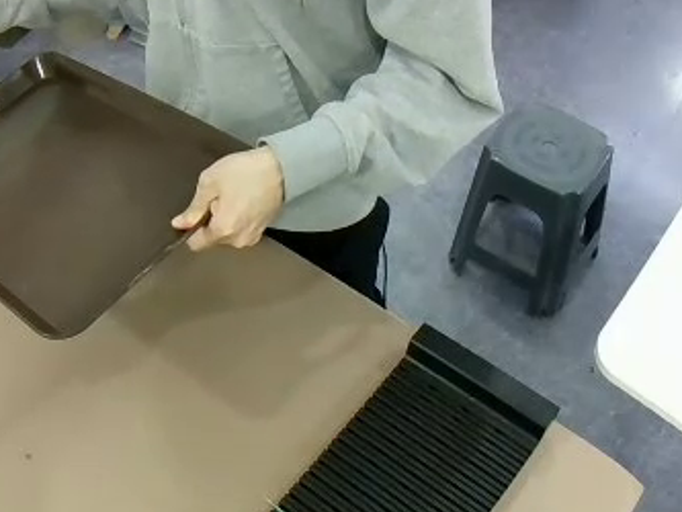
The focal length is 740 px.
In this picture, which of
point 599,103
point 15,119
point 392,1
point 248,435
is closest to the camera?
point 392,1

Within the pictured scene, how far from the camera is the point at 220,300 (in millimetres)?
891

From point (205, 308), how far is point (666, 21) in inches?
99.63

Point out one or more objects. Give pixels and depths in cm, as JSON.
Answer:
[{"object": "tray", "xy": [54, 189], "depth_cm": 75.9}]

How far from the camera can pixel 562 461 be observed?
0.73 metres

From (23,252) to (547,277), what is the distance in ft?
4.39

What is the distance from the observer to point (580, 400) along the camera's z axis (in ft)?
5.65

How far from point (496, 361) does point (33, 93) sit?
131.0 centimetres

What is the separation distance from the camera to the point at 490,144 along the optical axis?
1700mm

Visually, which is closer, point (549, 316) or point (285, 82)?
point (285, 82)

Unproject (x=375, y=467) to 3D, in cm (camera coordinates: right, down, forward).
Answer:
(3.8, 21.6, 72.9)

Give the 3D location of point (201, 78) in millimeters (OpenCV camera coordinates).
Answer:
(-158, -209, 827)

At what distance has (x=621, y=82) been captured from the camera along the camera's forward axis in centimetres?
242.5

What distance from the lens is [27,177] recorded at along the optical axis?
0.77 meters

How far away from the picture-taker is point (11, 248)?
70.3 centimetres

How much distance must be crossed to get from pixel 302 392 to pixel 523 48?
2106 mm

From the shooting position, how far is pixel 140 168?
77.8 cm

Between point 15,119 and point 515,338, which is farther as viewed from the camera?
point 515,338
